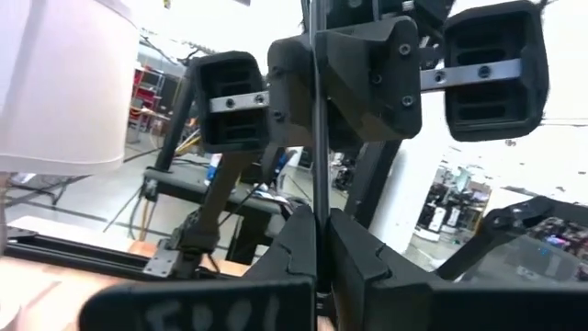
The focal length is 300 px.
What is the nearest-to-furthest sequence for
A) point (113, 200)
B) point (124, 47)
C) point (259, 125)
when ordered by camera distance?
point (259, 125), point (124, 47), point (113, 200)

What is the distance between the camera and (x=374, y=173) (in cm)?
68.1

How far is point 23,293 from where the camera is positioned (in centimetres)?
49.7

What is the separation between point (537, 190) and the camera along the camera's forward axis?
4257 millimetres

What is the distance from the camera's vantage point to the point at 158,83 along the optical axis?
14.363 feet

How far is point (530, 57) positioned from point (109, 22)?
0.396 m

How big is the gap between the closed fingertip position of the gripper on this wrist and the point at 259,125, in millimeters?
100

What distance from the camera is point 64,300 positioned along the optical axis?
1.680ft

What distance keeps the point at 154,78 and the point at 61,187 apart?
213.7 cm

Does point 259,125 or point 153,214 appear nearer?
point 259,125

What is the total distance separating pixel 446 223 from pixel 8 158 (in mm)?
5654

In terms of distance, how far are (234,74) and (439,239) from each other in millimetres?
5697

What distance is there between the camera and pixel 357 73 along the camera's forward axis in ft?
0.354

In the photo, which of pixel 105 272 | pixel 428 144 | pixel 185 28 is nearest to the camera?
pixel 105 272

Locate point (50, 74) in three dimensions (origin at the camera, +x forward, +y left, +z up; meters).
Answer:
(0.294, 0.247, 0.093)

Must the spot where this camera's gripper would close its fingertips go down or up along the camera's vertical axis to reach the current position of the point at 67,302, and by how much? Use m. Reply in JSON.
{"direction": "down", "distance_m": 0.213}

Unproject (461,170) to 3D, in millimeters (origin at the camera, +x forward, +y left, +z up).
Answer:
(4907, -2736, -39)

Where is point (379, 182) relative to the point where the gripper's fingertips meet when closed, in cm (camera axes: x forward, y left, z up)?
(58.3, -18.3, -1.4)

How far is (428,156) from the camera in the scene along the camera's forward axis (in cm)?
377.9

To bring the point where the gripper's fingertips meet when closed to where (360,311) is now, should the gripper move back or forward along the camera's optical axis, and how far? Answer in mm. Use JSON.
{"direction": "back", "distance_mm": 44}

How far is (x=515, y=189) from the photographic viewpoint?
4.514m

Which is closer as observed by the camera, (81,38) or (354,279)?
(354,279)

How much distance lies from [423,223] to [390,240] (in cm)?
152.8

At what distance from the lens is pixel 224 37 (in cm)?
409.0

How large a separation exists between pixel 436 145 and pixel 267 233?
10.957ft

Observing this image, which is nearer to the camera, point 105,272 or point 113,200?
point 105,272

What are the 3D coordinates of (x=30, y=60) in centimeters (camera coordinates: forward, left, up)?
(28.0, 25.2, 10.2)
